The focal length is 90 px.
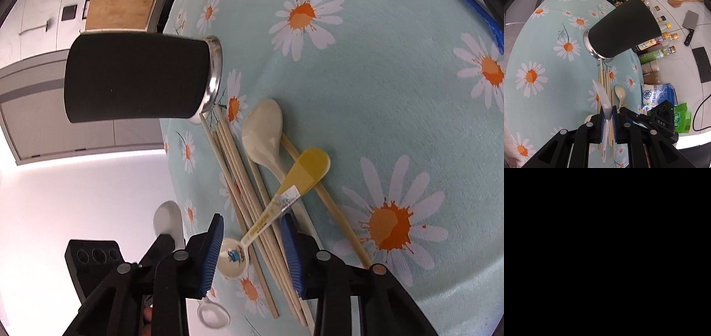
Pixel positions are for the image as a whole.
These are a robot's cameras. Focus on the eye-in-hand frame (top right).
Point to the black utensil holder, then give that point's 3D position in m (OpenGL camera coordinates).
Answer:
[622, 26], at (0.028, 0.108, -0.131)

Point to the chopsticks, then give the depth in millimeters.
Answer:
(607, 83), 214 millimeters

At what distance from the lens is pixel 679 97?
303mm

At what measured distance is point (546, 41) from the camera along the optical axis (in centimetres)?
12.4

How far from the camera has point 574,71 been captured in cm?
16.2

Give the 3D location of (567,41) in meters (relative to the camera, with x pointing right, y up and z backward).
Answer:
(-0.089, 0.096, -0.160)

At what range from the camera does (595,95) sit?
0.19 meters

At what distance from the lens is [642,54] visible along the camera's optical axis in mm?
407

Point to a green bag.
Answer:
(680, 117)

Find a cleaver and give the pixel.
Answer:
[690, 25]

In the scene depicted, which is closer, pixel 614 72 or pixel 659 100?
pixel 614 72

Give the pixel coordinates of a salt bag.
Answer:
[655, 95]

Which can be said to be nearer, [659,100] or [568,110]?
[568,110]

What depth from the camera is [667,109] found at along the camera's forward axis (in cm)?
16.9

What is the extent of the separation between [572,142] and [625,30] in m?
0.18

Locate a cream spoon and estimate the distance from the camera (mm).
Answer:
(620, 93), 233 mm

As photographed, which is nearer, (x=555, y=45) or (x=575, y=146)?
(x=575, y=146)

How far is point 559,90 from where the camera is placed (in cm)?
13.4

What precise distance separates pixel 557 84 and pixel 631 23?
6.72 inches

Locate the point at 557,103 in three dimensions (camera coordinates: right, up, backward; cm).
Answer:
(-8.6, -3.3, -12.5)

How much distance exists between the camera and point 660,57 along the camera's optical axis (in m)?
0.34

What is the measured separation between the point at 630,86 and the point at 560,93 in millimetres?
233

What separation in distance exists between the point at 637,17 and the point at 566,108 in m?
0.20
